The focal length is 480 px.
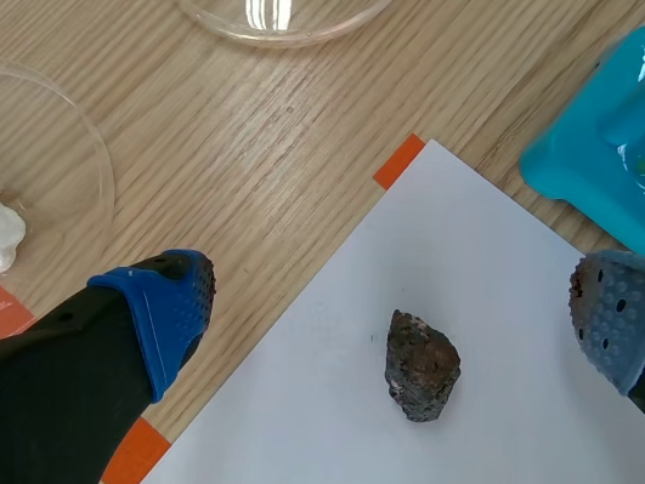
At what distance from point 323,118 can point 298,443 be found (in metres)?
0.10

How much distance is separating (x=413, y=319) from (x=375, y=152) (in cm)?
5.4

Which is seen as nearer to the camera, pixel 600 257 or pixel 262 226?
pixel 600 257

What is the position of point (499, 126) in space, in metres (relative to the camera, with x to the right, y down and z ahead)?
(0.055, -0.036, 0.147)

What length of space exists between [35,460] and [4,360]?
0.02 m

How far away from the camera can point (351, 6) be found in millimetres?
159

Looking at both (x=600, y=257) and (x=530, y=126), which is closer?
(x=600, y=257)

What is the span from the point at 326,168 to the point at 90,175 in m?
0.07

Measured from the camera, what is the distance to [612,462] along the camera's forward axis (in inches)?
4.79

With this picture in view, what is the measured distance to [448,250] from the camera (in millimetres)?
139

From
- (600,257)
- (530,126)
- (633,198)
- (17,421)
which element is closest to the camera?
(17,421)

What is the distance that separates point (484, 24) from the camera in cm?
15.5

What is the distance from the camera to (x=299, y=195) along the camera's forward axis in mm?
147

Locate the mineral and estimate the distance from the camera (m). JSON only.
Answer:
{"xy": [422, 364], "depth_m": 0.114}

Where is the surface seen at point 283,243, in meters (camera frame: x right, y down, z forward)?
(-0.011, 0.001, 0.144)

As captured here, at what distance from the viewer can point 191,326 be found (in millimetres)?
102

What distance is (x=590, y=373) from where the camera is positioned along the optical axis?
12.8 cm

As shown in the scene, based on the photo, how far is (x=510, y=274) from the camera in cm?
13.6
